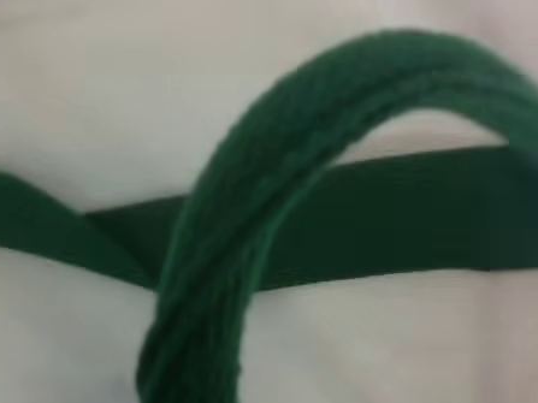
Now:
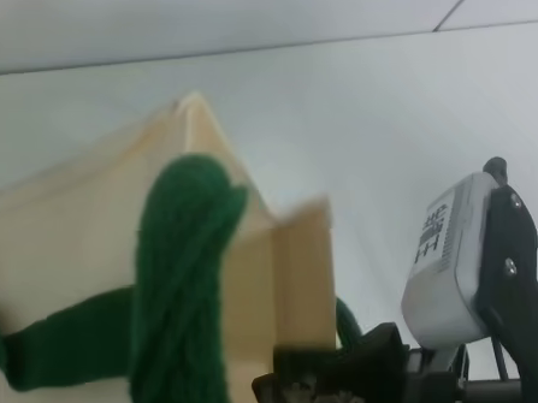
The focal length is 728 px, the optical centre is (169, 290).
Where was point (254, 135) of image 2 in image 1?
out of view
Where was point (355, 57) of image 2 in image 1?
out of view
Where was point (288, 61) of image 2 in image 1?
out of view
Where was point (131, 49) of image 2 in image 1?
out of view
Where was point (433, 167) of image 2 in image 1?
out of view
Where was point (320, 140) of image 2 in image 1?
out of view
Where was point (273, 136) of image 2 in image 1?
out of view
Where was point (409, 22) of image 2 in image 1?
out of view
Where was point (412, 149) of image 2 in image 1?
out of view
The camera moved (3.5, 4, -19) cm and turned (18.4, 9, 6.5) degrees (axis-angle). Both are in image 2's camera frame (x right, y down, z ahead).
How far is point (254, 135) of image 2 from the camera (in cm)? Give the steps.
Match in image 1: out of view, so can't triangulate
Depth by eye ~ 53.5 cm
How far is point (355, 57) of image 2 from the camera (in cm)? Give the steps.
Match in image 1: out of view, so can't triangulate
Depth by eye ~ 56.2 cm
